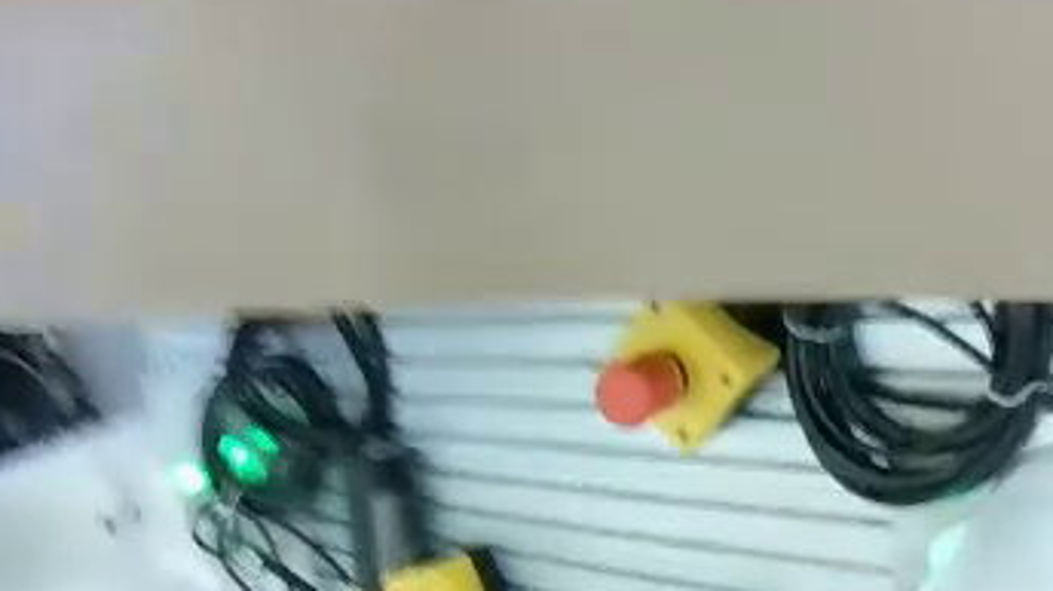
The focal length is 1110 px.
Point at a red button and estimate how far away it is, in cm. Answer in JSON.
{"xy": [644, 384], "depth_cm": 57.5}
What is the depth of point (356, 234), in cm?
62.3
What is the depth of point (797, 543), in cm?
65.8
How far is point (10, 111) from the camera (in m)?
0.87
